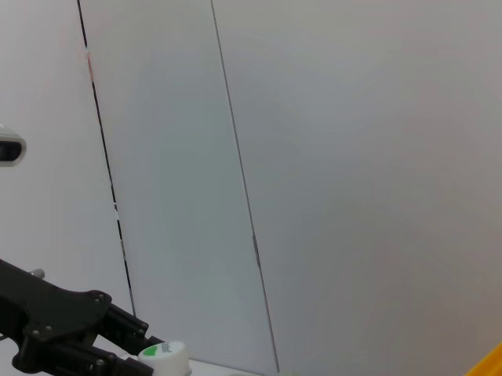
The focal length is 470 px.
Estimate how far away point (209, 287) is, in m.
0.785
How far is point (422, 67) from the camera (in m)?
0.480
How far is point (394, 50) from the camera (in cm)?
49.8
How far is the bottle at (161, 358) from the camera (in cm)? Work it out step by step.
Actual span ≈ 3.3 cm
Opposite edges: (137, 358), (188, 358)
Apparent span = 188 − 137 = 51 px
Depth = focal length × actual span ÷ apparent span = 470 × 3.3 ÷ 51 = 30.4 cm
